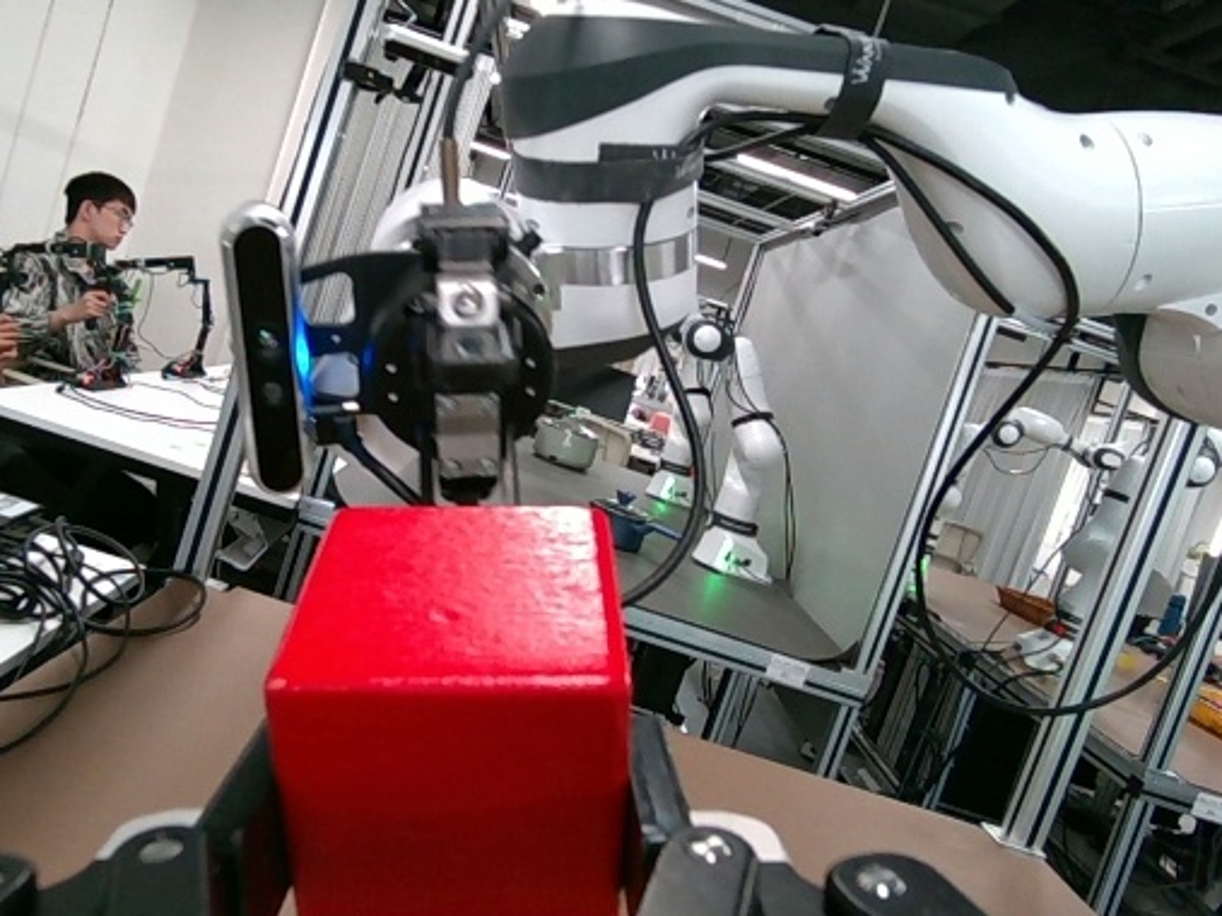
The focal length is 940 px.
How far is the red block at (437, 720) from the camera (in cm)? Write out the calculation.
Actual span ≈ 4.7 cm
Edges: (269, 722), (628, 718)
Span in the image = √((628 - 269)² + (722 - 718)²) = 359 px
Distance = focal length · actual span / span in the image = 940 · 4.7 / 359 = 12.3 cm
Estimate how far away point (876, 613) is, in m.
1.931
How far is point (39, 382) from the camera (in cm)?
241.6
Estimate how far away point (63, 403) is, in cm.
206.8
